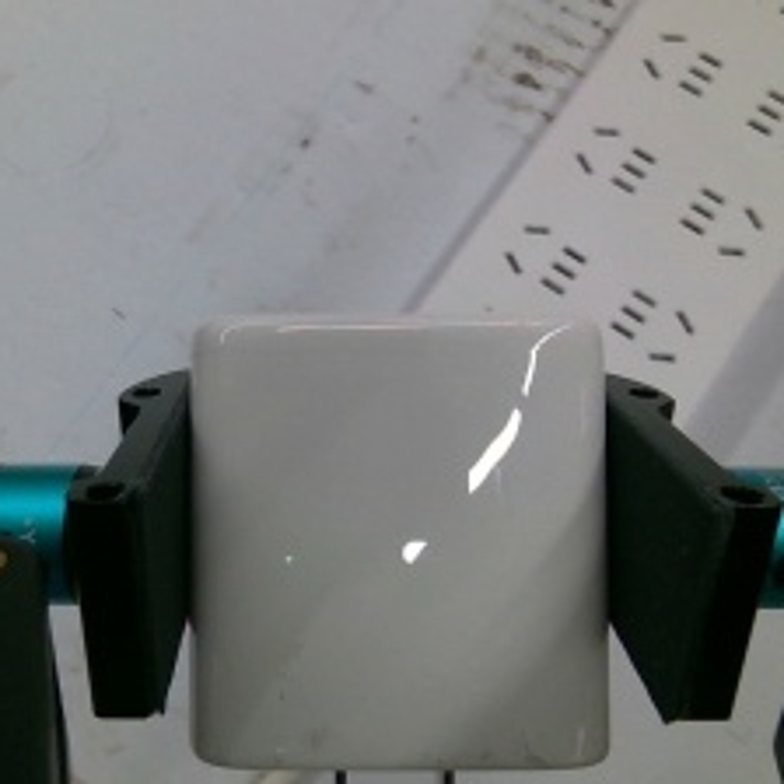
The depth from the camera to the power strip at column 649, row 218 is 9 inches.
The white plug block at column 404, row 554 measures 2 inches across.
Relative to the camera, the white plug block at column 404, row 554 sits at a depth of 4 inches.
